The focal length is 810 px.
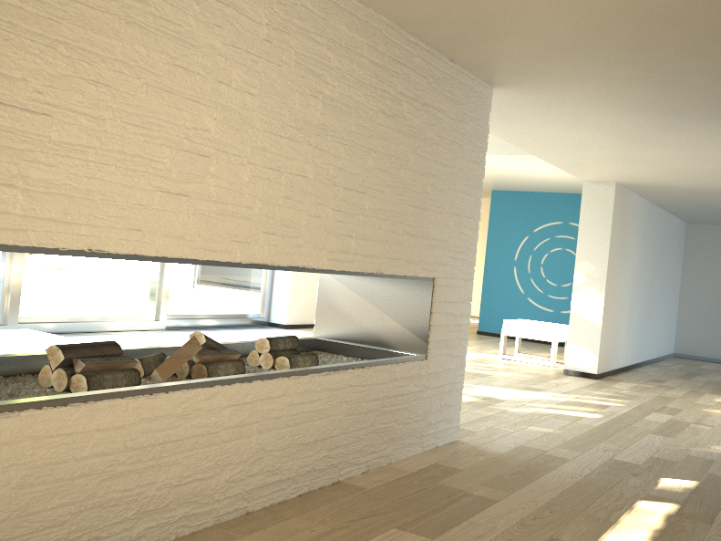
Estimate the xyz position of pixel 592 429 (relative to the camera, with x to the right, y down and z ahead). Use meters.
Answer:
(1.50, 1.02, 5.31)

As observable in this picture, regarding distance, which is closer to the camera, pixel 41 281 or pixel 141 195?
pixel 141 195

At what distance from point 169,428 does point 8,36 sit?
1.23 meters

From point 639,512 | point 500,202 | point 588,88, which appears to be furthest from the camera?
point 500,202

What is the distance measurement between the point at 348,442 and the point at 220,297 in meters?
6.04

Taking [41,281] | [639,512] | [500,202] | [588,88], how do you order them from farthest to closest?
[500,202] → [41,281] → [588,88] → [639,512]

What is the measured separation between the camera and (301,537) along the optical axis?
269cm

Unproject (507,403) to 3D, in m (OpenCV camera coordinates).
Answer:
(1.07, 0.97, 5.98)

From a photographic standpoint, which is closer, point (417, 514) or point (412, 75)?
point (417, 514)

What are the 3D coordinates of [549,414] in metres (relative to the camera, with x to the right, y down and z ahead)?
(1.31, 1.00, 5.70)

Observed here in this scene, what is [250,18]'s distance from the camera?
2.63 m

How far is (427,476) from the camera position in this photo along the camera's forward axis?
3.65 meters

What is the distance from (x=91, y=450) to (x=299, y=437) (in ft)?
3.44

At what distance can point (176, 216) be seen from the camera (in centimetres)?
240

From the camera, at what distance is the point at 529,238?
1201 cm

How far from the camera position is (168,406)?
2.45 metres

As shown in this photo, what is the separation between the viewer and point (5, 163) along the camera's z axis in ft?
6.15

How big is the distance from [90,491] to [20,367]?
723 millimetres

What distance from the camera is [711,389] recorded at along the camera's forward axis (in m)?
8.34

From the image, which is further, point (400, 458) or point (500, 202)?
point (500, 202)

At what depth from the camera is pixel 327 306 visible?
4.36 m

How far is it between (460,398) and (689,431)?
206cm

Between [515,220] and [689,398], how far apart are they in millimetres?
5111
